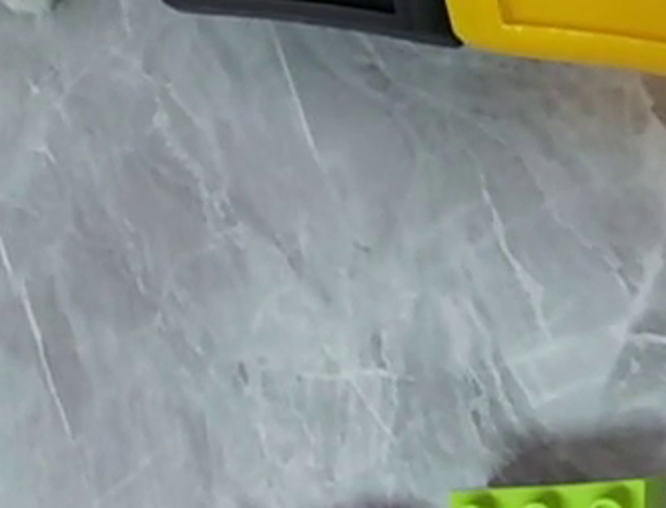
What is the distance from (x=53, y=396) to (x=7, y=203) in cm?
10.2

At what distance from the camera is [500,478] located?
20.2cm

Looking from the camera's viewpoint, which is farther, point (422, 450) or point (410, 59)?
point (410, 59)

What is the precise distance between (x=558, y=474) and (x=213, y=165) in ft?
0.52

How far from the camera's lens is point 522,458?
0.20 m

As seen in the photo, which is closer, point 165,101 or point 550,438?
point 550,438

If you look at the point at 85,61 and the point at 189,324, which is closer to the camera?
the point at 189,324

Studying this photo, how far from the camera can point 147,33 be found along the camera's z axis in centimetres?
32.5

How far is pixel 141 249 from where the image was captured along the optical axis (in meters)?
0.30

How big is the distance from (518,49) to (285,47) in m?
0.11

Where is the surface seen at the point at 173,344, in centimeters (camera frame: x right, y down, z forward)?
(-5.3, 3.1, 28.2)

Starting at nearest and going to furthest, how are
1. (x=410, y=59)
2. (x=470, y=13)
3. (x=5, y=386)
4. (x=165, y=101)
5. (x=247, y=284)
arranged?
(x=470, y=13) < (x=410, y=59) < (x=247, y=284) < (x=165, y=101) < (x=5, y=386)

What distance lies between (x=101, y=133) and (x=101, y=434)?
12.1 centimetres

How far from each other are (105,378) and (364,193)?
0.12 meters

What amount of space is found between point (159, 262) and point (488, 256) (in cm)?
12.8

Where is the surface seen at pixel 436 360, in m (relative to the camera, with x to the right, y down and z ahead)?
(0.027, 0.028, 0.220)

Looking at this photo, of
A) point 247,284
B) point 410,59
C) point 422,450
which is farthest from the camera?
point 247,284

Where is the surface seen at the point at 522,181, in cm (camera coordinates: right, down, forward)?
(4.9, -1.8, 21.4)

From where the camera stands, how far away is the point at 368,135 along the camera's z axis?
0.25 meters

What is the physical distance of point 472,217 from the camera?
222mm

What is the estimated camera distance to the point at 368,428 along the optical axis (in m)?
0.23

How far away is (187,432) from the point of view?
0.27m

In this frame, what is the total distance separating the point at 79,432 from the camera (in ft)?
1.00
